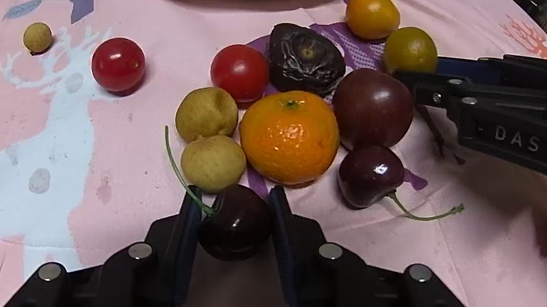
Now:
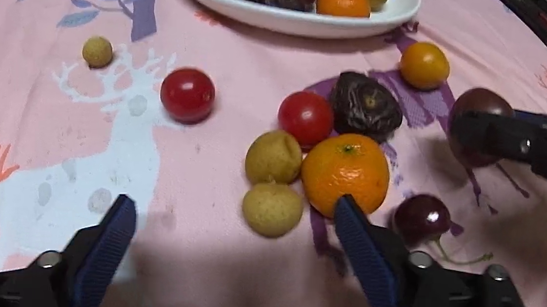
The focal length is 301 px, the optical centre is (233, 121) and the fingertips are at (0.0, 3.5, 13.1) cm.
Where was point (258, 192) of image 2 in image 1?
[185, 152]
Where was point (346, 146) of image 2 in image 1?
[285, 102]
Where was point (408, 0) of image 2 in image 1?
out of view
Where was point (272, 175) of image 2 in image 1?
[204, 133]
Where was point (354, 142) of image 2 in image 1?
[293, 98]
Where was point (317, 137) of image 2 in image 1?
[252, 91]
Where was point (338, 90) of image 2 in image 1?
[271, 43]
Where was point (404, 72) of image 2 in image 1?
[350, 24]
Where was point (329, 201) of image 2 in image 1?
[267, 162]
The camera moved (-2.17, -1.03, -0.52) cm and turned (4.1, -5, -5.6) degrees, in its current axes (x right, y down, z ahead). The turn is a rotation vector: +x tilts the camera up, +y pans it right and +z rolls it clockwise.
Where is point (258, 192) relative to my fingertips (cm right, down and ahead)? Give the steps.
Same point in image 1: (185, 152)
Lens distortion: small
With the camera's turn undone = (185, 152) rotated by (-4.1, 5, 5.6) degrees = (207, 170)
Parallax in x = 207 - 258 = -51 px
Pixels from centre = 207 - 233 = -26 px
Depth = (focal length * move right - pixels from centre * move ahead) / parallax = (301 * (-2.17) - (-26) * (-0.52)) / (-51) = (-653.17 - 13.52) / (-51) = -666.69 / (-51) = 13.1 cm
Right of the camera = (x - centre x) * depth / focal length = (258 - 233) * 13.1 / 301 = 1.1 cm
Down from the camera = (y - centre y) * depth / focal length = (192 - 121) * 13.1 / 301 = 3.1 cm
From the fingertips = (right, down, depth) - fingertips = (1.1, 3.1, 13.1) - (0.0, 3.5, 13.1) = (1.1, -0.4, 0.0) cm
Between the fingers? yes
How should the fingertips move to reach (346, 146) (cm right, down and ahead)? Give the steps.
Same point in image 1: (285, 102)
Lens distortion: too large to triangulate
Estimated depth ≈ 12.8 cm
Right of the camera ≈ 5.1 cm
Down from the camera ≈ 1.1 cm
From the fingertips = (right, down, depth) - fingertips = (5.1, 1.1, 12.8) - (0.0, 3.5, 13.1) = (5.1, -2.4, -0.3) cm
Between the fingers? no
